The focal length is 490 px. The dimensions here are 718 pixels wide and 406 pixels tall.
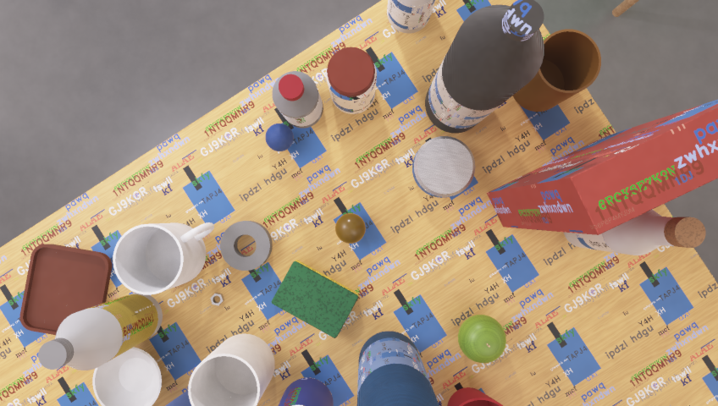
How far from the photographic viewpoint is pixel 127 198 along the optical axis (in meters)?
0.714

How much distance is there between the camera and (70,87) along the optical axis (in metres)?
1.581

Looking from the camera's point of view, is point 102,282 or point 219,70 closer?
point 102,282

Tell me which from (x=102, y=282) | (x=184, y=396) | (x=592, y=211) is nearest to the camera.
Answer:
(x=592, y=211)

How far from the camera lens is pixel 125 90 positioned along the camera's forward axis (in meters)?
1.579

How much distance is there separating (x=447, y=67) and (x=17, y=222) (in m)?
1.602

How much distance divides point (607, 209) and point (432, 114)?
0.314m

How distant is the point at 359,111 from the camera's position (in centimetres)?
69.4

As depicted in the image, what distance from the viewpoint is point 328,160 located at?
71.2cm

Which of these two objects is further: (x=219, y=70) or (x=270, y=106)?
(x=219, y=70)

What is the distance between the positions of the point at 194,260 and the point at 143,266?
3.55 inches

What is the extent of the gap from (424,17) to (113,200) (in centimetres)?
51.5

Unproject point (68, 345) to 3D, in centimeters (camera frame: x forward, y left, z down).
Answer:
(52.0, 30.9, 15.2)

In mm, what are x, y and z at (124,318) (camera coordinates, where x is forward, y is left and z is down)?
(608, 291, 144)

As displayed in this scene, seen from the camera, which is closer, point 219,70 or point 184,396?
point 184,396

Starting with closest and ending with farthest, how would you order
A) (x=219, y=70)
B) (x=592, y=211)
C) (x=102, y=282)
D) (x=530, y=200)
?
1. (x=592, y=211)
2. (x=530, y=200)
3. (x=102, y=282)
4. (x=219, y=70)

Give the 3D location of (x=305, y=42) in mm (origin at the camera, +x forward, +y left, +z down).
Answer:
(1576, 173, -517)

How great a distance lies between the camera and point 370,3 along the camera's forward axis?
1577mm

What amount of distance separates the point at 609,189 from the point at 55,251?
72.1 centimetres

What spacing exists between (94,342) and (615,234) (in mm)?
606

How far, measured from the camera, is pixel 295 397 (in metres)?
0.623

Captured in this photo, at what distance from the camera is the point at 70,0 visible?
158.8cm

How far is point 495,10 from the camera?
450mm
